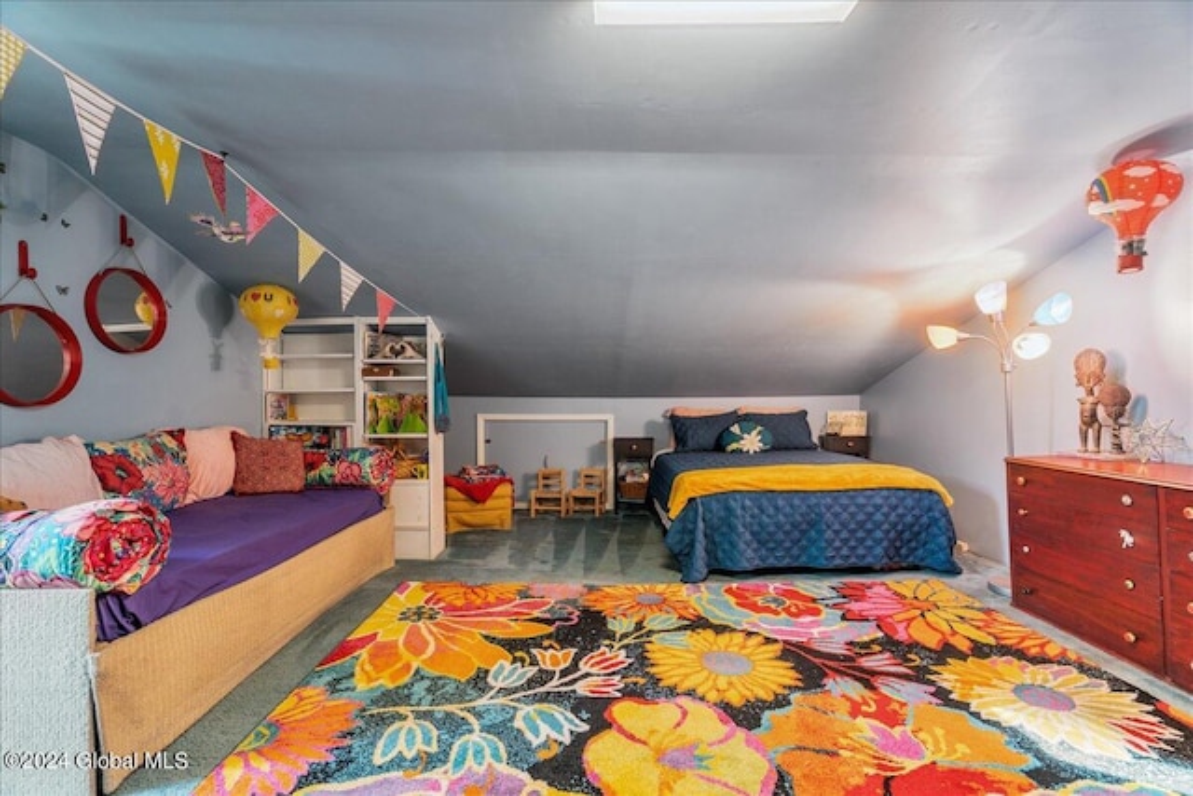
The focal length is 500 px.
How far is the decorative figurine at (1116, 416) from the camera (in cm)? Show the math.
Edge pixels: (1120, 382), (1111, 452)
Real size ≈ 33.3 cm
Size in the image = √((1120 − 1111)² + (452 − 382)²) = 71 px
Distance = focal length × real size ÷ size in the image = 500 × 33.3 ÷ 71 = 234.5 cm
